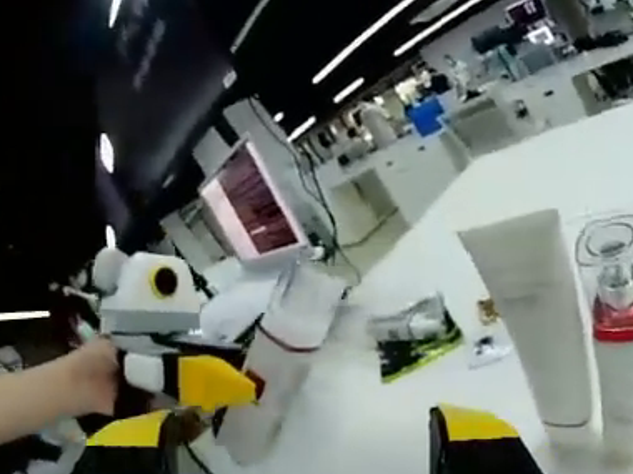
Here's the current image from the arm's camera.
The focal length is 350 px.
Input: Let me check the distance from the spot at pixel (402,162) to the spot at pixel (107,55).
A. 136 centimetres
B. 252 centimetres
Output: B. 252 centimetres
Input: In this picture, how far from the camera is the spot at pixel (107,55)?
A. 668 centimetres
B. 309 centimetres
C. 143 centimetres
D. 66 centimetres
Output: D. 66 centimetres
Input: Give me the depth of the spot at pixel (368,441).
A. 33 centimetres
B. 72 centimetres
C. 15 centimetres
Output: A. 33 centimetres
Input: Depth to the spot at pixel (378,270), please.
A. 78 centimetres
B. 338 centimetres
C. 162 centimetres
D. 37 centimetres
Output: A. 78 centimetres
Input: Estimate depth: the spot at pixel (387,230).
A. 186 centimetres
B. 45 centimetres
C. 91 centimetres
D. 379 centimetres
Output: D. 379 centimetres
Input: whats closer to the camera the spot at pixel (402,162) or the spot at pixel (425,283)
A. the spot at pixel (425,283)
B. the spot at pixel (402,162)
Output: A. the spot at pixel (425,283)
